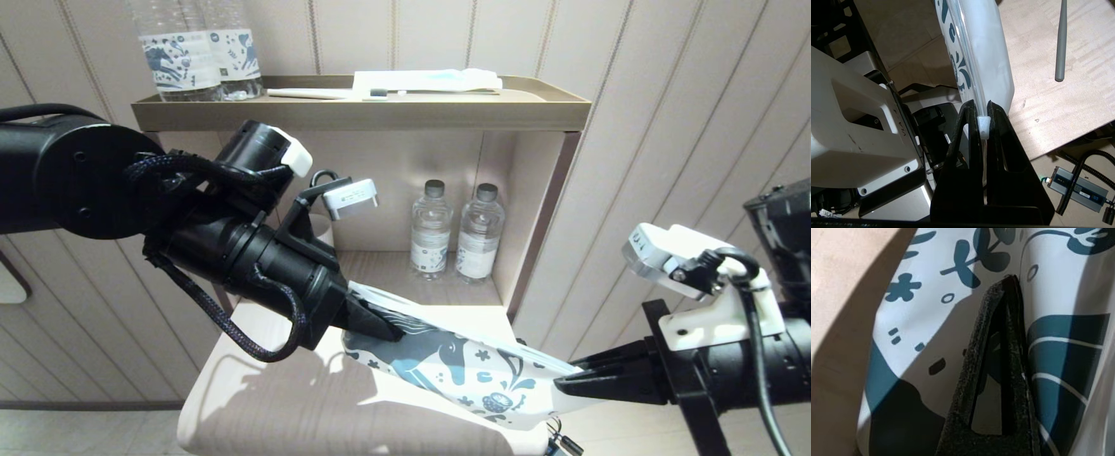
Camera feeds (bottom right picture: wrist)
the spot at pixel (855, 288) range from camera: 27.7 cm
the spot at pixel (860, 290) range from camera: 27.8 cm
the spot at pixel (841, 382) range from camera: 27.0 cm
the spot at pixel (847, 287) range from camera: 27.5 cm
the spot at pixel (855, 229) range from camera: 27.9 cm
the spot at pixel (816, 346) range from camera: 26.5 cm
